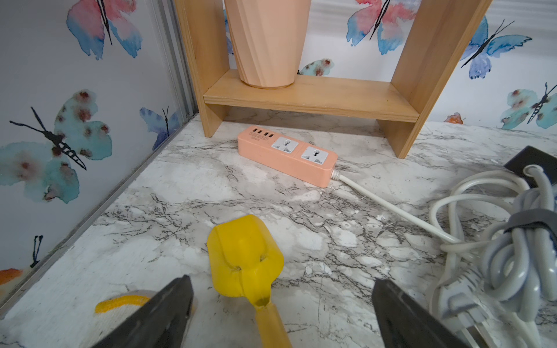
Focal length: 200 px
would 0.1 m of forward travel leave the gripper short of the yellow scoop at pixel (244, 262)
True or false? False.
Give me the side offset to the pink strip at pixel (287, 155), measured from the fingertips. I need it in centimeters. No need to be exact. 1 cm right.
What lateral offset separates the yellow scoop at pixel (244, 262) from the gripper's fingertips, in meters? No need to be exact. 0.03 m left.
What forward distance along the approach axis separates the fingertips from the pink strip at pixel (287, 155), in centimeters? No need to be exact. 20 cm.
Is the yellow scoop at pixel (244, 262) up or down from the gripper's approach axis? Down.
